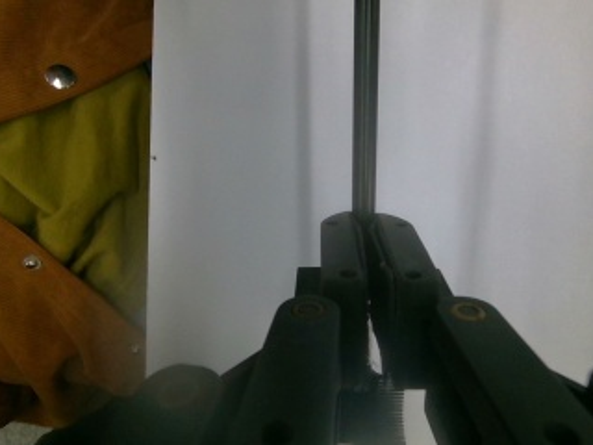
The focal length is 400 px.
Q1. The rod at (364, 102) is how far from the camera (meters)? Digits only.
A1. 0.088

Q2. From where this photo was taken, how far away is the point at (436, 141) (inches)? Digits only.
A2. 7.0

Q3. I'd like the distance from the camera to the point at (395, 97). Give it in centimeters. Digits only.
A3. 17.7

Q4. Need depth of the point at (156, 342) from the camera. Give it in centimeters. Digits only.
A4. 20.8

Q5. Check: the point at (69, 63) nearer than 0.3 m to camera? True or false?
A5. True

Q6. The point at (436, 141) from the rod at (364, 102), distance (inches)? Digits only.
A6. 4.0

